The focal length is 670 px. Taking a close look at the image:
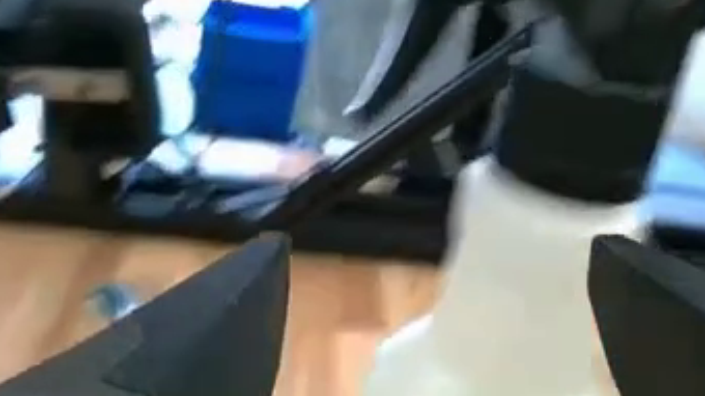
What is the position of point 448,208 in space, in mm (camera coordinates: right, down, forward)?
(70, 7, 489)

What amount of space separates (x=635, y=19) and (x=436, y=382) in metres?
0.101

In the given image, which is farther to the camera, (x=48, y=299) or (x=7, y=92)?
(x=48, y=299)

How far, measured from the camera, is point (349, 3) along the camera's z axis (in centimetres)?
200.1

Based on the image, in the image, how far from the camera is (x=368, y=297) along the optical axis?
0.413 metres

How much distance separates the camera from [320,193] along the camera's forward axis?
43.3cm

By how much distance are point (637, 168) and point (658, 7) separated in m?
0.037

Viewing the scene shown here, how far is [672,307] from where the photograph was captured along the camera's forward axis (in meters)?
0.080

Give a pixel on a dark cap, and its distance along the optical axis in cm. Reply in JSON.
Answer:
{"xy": [583, 135], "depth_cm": 15.2}

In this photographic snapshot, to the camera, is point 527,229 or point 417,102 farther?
point 417,102

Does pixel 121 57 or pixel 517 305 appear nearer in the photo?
pixel 517 305

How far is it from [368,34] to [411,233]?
65.13 inches

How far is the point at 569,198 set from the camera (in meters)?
0.156

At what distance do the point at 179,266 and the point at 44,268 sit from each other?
74mm

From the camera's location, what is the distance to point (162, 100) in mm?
257

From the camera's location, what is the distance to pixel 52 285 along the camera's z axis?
373mm

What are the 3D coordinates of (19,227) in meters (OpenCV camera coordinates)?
(-0.205, 0.018, 0.418)

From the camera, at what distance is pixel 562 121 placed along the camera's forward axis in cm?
15.3
